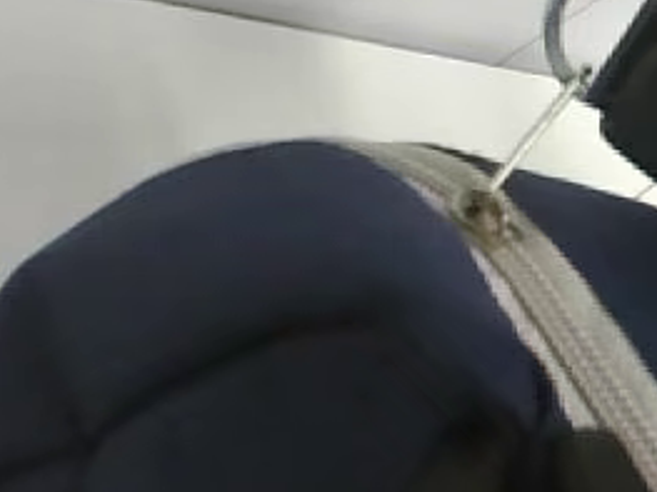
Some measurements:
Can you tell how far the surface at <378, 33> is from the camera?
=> 45.1 cm
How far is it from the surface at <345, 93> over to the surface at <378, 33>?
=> 3.1 cm
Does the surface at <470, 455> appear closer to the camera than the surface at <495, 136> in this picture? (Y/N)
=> Y
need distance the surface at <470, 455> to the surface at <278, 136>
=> 30.8 cm
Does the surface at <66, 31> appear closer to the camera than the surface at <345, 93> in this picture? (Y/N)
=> Y
